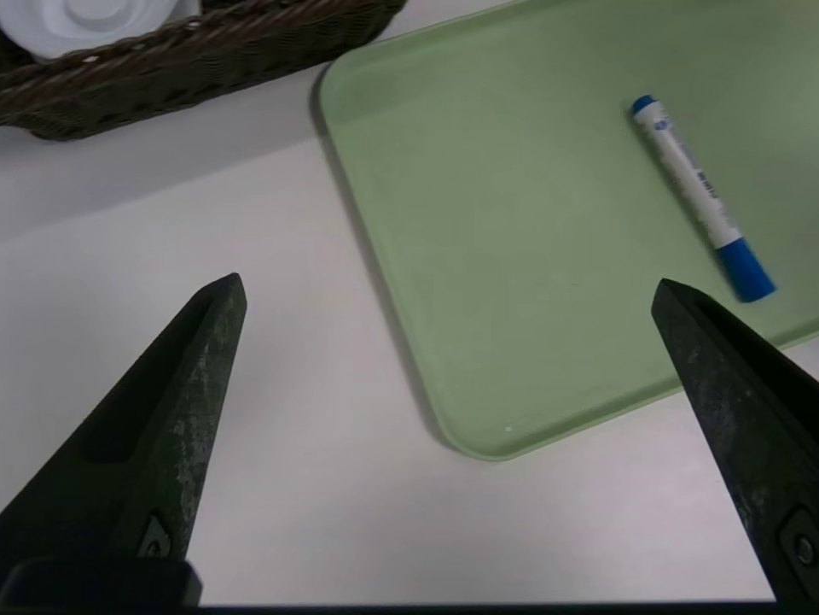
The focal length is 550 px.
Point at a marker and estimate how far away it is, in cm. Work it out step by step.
Position in the image: (702, 198)
Edge pixels: (636, 100), (760, 299)
Size in the image = sqrt((760 - 636)**2 + (299 - 100)**2) = 234 px
Actual size ~ 14.5 cm
Distance = focal length * actual size / size in the image = 550 * 14.5 / 234 = 34.1 cm
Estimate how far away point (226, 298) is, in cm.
11.2
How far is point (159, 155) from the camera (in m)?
0.348
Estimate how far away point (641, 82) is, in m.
0.365
